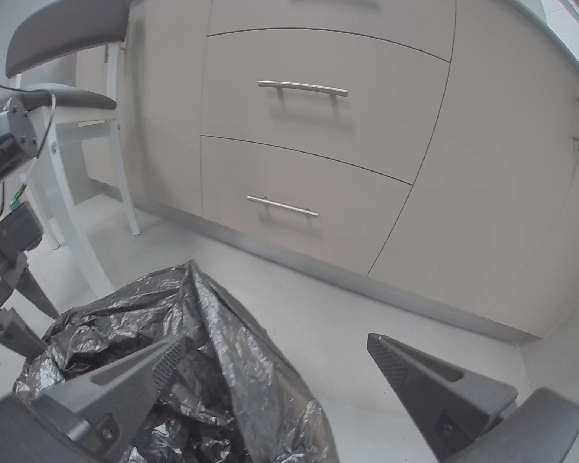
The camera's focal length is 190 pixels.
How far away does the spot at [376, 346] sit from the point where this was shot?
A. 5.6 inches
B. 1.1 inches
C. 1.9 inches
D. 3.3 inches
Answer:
D. 3.3 inches
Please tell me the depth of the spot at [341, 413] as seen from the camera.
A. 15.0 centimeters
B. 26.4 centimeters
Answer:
B. 26.4 centimeters
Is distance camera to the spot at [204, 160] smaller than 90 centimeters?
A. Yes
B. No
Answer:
A. Yes
